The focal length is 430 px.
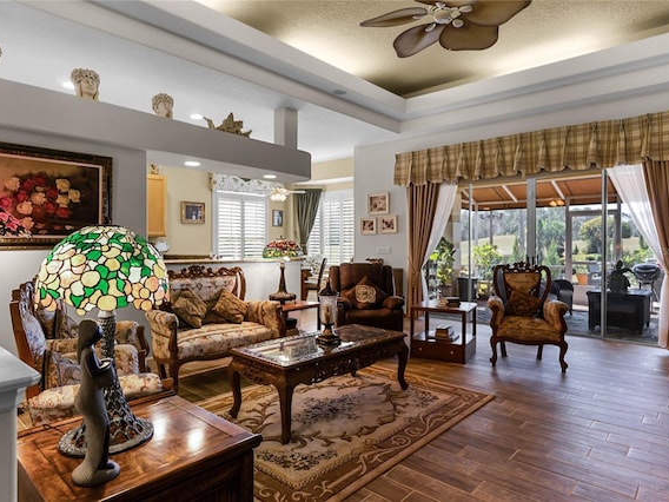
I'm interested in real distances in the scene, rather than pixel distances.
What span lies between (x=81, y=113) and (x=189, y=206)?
4.89 metres

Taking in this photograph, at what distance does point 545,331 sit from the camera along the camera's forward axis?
14.0ft

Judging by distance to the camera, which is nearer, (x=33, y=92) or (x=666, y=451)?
(x=666, y=451)

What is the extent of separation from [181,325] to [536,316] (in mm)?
3711

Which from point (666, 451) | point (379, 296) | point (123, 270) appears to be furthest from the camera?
point (379, 296)

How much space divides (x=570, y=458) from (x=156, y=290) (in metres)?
2.53

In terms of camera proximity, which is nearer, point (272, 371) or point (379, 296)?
point (272, 371)

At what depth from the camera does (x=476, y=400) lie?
11.3 feet

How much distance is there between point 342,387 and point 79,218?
9.81 ft

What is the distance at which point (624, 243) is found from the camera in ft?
18.1

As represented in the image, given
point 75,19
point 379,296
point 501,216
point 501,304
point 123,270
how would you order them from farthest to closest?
point 501,216
point 379,296
point 501,304
point 75,19
point 123,270

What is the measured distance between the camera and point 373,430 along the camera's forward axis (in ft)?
9.49

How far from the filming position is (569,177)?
593 cm

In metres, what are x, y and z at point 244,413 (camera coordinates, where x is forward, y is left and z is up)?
(3.21, 0.68, -1.22)

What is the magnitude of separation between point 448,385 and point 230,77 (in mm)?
3805

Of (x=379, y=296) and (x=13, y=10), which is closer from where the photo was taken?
(x=13, y=10)

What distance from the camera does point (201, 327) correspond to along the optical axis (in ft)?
13.9

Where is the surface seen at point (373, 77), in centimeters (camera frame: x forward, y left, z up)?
(601, -55, 243)

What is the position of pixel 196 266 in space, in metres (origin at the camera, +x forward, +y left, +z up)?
(4.64, 1.51, -0.17)

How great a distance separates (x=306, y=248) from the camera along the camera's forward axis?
10693 millimetres

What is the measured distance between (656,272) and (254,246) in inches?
294

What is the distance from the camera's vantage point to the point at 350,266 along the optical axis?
575 centimetres

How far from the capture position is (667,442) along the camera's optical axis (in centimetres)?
275
